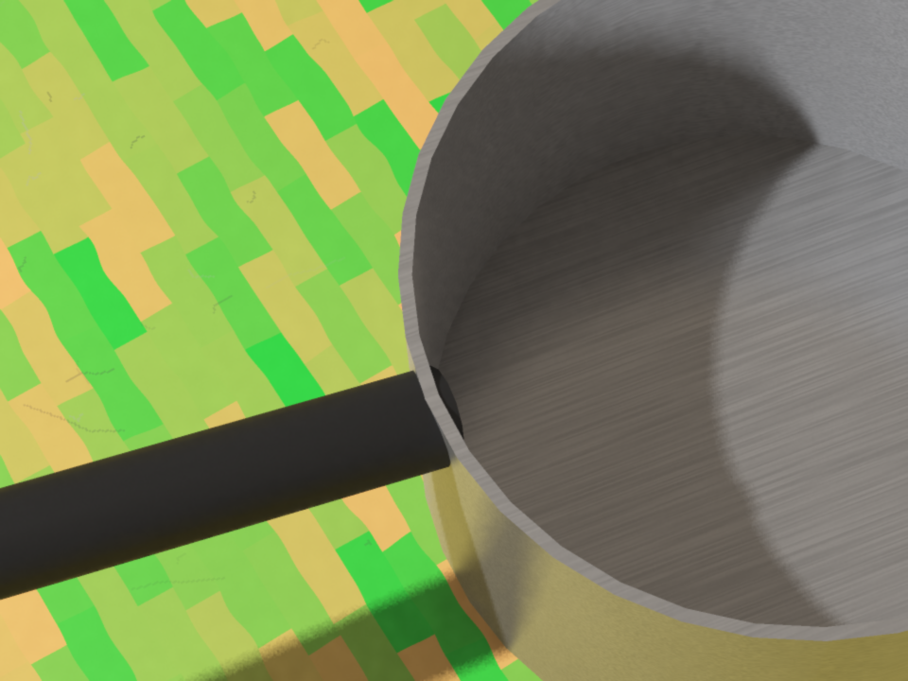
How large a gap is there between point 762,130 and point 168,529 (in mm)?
217

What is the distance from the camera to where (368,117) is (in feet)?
2.511

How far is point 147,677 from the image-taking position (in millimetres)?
705

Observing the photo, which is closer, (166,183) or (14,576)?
(14,576)

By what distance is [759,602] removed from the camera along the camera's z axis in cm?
70.7

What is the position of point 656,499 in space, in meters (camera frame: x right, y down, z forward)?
(0.049, 0.038, 0.718)

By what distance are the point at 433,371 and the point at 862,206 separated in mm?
160

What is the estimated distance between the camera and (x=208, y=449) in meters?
0.617

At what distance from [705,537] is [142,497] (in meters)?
0.162

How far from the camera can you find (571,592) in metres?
0.628

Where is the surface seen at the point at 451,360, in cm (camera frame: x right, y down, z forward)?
(-0.1, 0.5, 73.3)

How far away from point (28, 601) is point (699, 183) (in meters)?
0.196

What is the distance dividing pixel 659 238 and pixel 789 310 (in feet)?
0.122

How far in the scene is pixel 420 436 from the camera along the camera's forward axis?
62.8cm

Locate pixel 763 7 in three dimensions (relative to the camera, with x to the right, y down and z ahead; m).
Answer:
(0.073, -0.078, 0.703)

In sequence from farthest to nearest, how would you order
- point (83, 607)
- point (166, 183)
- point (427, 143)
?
1. point (166, 183)
2. point (83, 607)
3. point (427, 143)

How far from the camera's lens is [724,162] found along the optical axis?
29.71 inches

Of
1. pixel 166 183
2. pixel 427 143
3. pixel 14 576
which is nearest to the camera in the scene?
pixel 14 576

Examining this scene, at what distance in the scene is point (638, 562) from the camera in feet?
2.333

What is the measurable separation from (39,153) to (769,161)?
0.607 ft

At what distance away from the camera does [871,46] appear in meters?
0.711
